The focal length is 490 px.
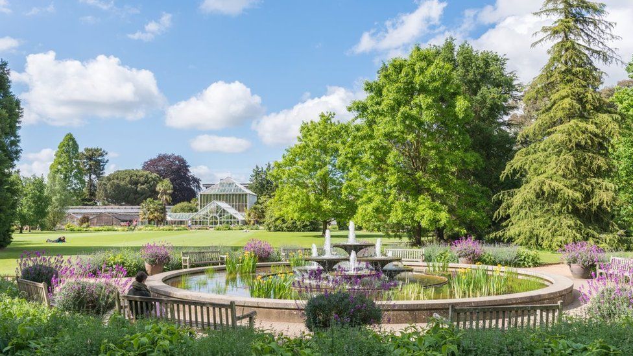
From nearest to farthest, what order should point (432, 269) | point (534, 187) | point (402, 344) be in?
1. point (402, 344)
2. point (432, 269)
3. point (534, 187)

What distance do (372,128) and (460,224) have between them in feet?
23.5

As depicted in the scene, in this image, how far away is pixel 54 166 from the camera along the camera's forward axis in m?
79.0

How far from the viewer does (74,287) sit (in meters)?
8.80

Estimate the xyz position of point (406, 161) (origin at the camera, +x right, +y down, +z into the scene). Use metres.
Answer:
(5.13, -0.96, 27.88)

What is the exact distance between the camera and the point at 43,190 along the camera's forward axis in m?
52.5

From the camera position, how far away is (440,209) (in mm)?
24625

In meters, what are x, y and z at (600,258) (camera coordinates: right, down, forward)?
(9.08, 2.57, 15.74)

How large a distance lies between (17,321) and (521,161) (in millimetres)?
24079

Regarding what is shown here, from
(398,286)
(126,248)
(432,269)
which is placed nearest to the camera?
(398,286)

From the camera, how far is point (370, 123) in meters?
27.9

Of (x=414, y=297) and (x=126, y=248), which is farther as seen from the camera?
(x=126, y=248)

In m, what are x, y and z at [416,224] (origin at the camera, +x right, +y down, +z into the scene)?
(5.16, 2.38, 25.47)

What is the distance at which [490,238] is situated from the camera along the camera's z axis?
27.6 meters

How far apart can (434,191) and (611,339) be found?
70.8 feet

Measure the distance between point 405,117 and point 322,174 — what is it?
16143 millimetres

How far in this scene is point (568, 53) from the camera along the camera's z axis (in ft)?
78.4

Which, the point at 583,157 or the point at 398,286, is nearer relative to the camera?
the point at 398,286

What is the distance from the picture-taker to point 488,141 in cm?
2934

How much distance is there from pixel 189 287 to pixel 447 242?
18.8 meters

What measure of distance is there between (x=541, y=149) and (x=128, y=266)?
65.3 ft

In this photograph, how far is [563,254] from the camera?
16625mm

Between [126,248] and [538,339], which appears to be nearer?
[538,339]
